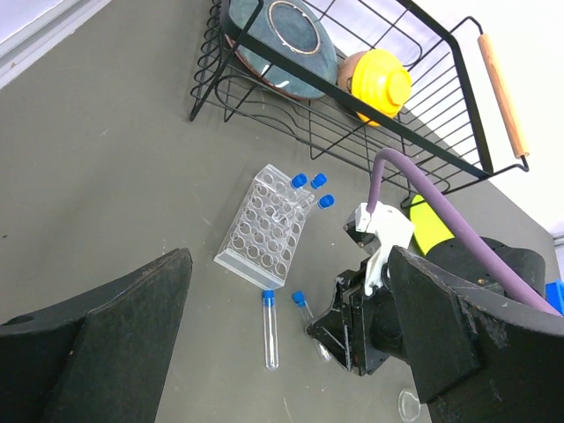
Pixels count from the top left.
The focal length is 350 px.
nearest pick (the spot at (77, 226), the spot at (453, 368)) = the spot at (453, 368)
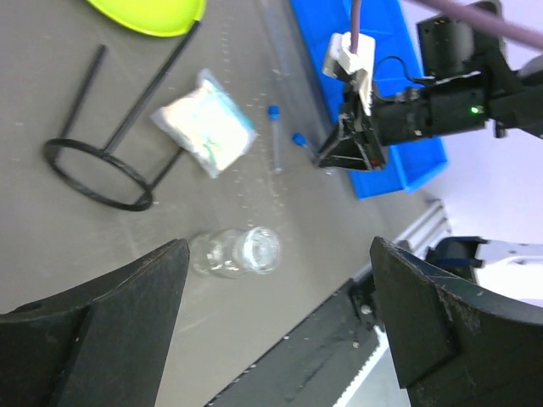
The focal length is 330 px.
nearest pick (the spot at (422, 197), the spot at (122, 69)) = the spot at (122, 69)
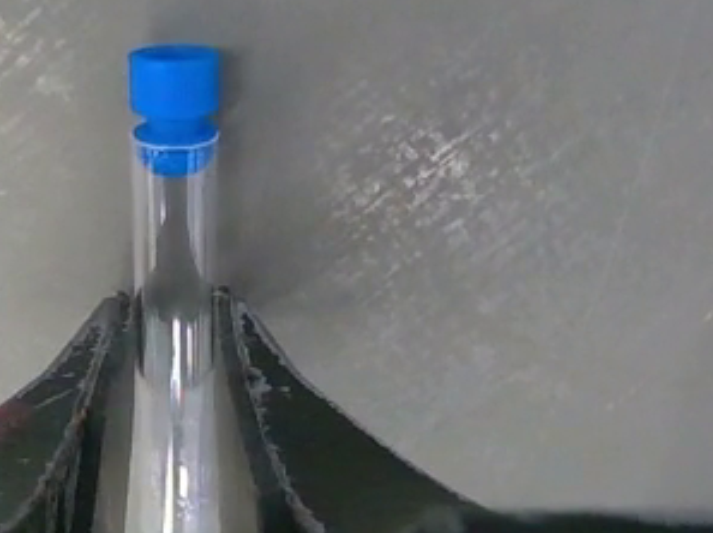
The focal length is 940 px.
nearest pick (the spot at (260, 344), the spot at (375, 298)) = the spot at (260, 344)
